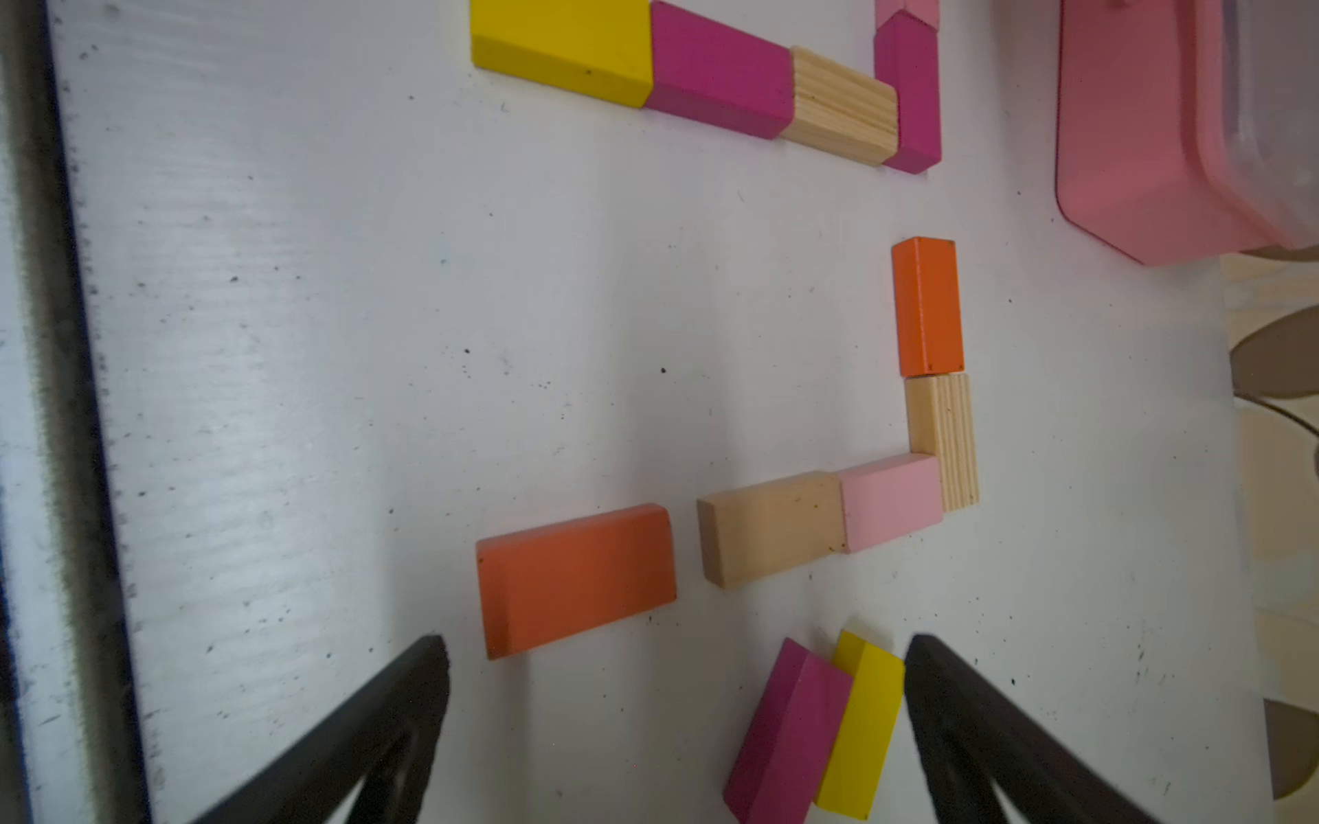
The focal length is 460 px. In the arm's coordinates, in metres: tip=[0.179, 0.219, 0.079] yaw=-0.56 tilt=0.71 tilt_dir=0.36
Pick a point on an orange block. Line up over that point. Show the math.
Orange block: at (570, 576)
Going straight down, the gripper lands at: (589, 593)
Error right in the image ≈ -0.007 m
Error up in the image ≈ 0.005 m
Image right, in the arm's axes = (cos(yaw), sin(yaw)) = (cos(-0.56), sin(-0.56)) = (0.847, -0.531)
Image up, in the arm's axes = (-sin(yaw), cos(yaw)) = (0.531, 0.847)
Move = error right × image right + error up × image up = -0.007 × (0.847, -0.531) + 0.005 × (0.531, 0.847) = (-0.003, 0.008) m
Goal = tip + move = (0.179, 0.219) + (-0.003, 0.008) = (0.176, 0.227) m
Length of the move = √((-0.003)² + 0.008²) = 0.009 m
Lined up to begin with (within 0.02 m)? 0.009 < 0.02, so yes
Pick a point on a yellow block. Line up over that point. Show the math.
Yellow block: at (570, 44)
Going straight down, the gripper lands at: (589, 593)
Error right in the image ≈ -0.010 m
Error up in the image ≈ 0.166 m
Image right, in the arm's axes = (cos(yaw), sin(yaw)) = (cos(-0.56), sin(-0.56)) = (0.847, -0.531)
Image up, in the arm's axes = (-sin(yaw), cos(yaw)) = (0.531, 0.847)
Move = error right × image right + error up × image up = -0.010 × (0.847, -0.531) + 0.166 × (0.531, 0.847) = (0.080, 0.146) m
Goal = tip + move = (0.179, 0.219) + (0.080, 0.146) = (0.259, 0.365) m
Length of the move = √(0.080² + 0.146²) = 0.166 m
Lined up to begin with (within 0.02 m)? 0.166 ≥ 0.02, so no
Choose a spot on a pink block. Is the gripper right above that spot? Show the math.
Pink block: at (721, 73)
Going straight down, the gripper lands at: (589, 593)
Error right in the image ≈ 0.049 m
Error up in the image ≈ 0.177 m
Image right, in the arm's axes = (cos(yaw), sin(yaw)) = (cos(-0.56), sin(-0.56)) = (0.847, -0.531)
Image up, in the arm's axes = (-sin(yaw), cos(yaw)) = (0.531, 0.847)
Move = error right × image right + error up × image up = 0.049 × (0.847, -0.531) + 0.177 × (0.531, 0.847) = (0.135, 0.124) m
Goal = tip + move = (0.179, 0.219) + (0.135, 0.124) = (0.314, 0.343) m
Length of the move = √(0.135² + 0.124²) = 0.183 m
Lined up (within 0.02 m)? 0.183 ≥ 0.02, so no
